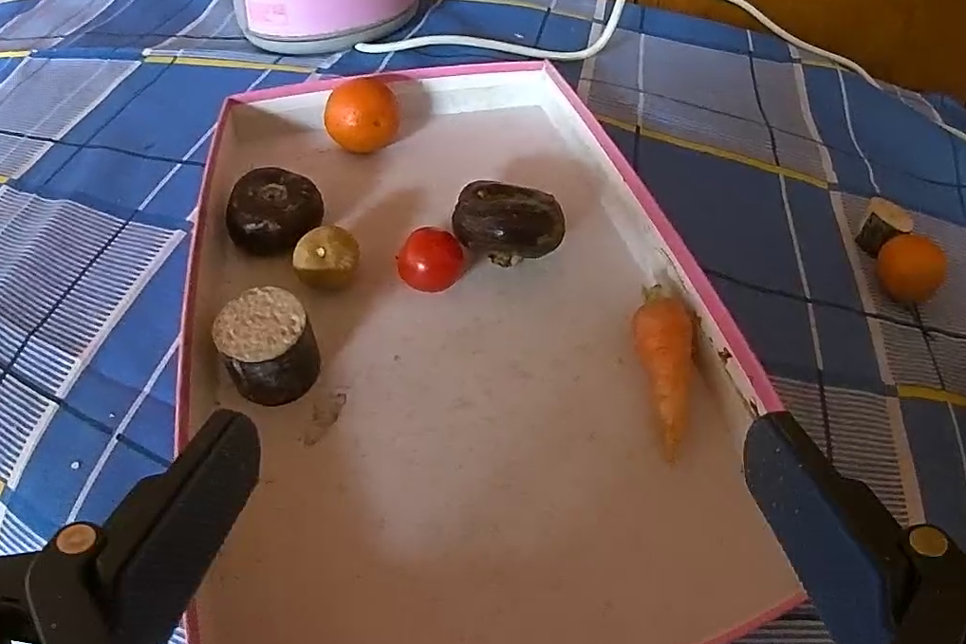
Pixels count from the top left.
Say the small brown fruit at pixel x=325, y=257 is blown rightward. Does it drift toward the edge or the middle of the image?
the middle
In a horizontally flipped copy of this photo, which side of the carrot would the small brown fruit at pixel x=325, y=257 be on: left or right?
right
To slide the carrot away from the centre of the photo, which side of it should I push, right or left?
left
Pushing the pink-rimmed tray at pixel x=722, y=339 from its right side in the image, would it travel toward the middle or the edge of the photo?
the middle
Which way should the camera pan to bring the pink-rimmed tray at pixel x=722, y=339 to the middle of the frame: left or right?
right
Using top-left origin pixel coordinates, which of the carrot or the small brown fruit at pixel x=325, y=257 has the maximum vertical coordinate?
the carrot
